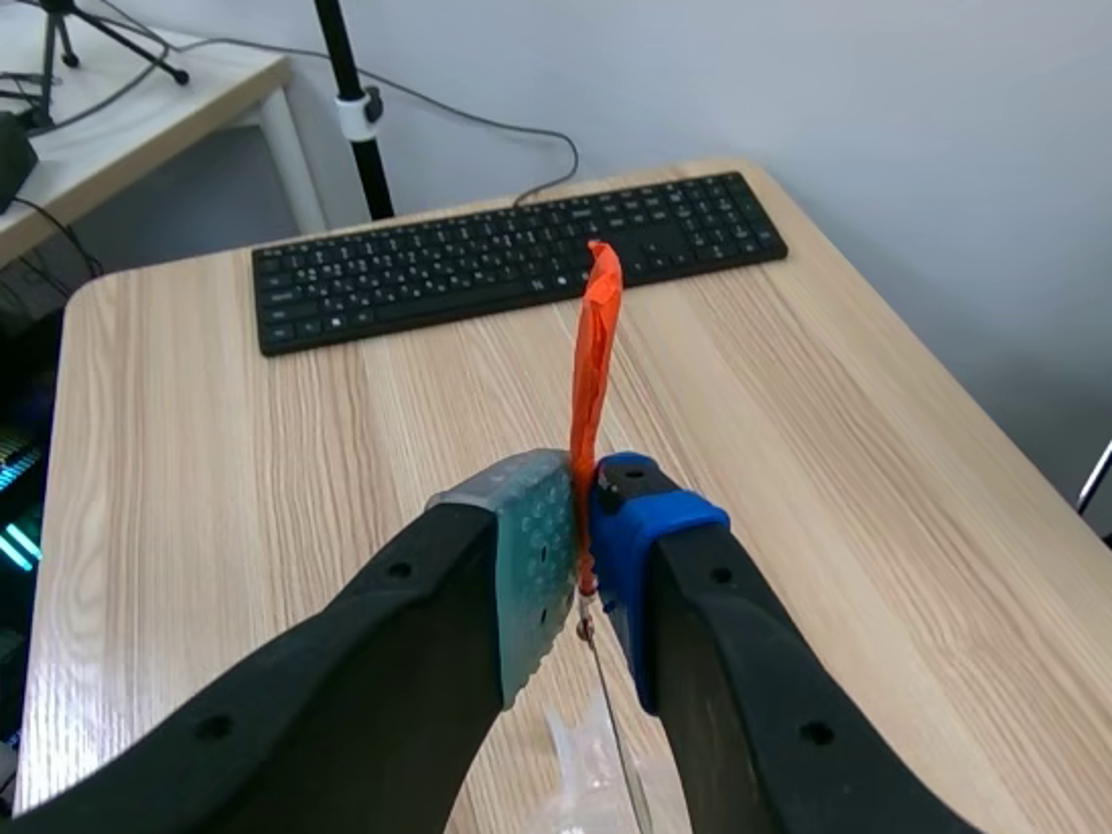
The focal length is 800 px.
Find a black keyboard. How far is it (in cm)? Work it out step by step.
Position in the image: (345, 287)
Endpoints: (256, 304), (761, 208)
Apparent size = √((761 − 256)² + (304 − 208)²) = 514 px
True size ≈ 41.7 cm
Depth = focal length × true size ÷ apparent size = 800 × 41.7 ÷ 514 = 64.9 cm
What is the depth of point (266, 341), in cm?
57.2
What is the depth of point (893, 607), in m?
0.461
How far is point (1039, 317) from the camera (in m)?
0.780
